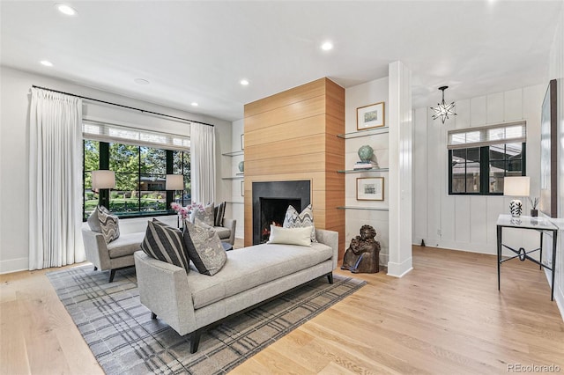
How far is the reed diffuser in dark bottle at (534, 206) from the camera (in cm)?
356.1
